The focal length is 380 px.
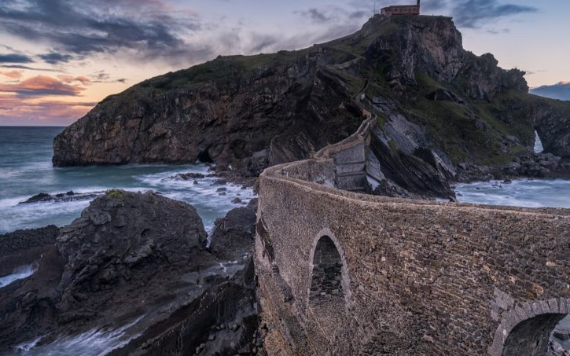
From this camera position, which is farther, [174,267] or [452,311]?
[174,267]

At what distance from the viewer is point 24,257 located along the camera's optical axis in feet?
72.8

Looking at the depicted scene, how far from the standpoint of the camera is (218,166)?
61780 millimetres

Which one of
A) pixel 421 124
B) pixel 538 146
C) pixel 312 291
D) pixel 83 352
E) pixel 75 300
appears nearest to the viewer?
pixel 312 291

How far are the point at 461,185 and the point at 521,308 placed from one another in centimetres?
4413

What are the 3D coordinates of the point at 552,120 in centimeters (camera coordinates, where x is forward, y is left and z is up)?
(7336, -4939, 1051)

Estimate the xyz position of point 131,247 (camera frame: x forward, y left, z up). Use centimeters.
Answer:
(1993, 820, -369)

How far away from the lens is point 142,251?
65.1ft

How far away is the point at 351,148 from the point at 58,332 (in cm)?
2416

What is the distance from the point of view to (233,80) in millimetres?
71661

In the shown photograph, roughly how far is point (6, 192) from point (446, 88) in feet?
224

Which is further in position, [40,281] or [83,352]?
[40,281]

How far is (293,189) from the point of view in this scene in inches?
543

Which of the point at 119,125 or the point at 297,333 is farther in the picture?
the point at 119,125

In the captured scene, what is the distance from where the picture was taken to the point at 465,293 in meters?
6.90

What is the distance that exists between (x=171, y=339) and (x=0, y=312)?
9.03 m

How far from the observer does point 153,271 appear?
1977 centimetres

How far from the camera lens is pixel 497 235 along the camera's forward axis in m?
6.46

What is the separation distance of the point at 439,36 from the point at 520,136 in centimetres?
2712

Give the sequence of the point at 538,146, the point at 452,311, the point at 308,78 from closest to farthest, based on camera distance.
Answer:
the point at 452,311 → the point at 308,78 → the point at 538,146

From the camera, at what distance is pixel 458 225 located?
23.2ft

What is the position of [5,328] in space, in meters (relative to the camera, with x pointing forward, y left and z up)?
(15.66, 11.99, -6.44)

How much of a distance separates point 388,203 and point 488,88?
3347 inches
